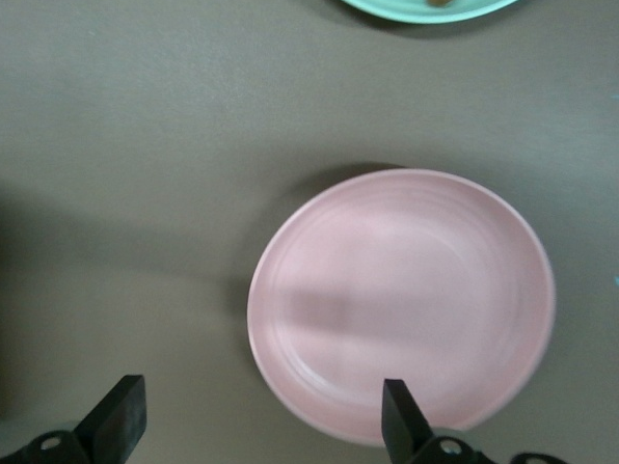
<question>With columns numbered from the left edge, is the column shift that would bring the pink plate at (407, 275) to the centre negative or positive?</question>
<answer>Negative</answer>
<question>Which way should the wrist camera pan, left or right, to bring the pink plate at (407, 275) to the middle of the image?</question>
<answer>Right</answer>
